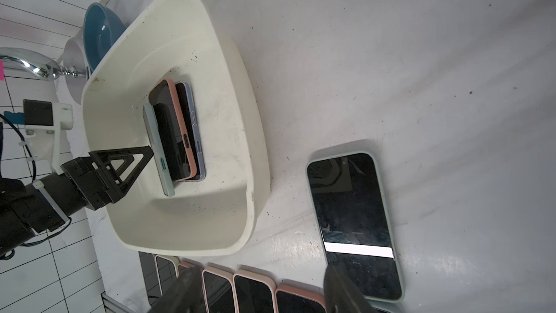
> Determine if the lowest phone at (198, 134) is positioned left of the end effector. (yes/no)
yes
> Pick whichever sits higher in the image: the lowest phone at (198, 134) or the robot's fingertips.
the lowest phone at (198, 134)
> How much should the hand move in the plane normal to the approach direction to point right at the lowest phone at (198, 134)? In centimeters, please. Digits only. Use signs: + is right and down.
-10.6, 2.7
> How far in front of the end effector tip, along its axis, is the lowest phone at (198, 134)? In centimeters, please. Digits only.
25.0
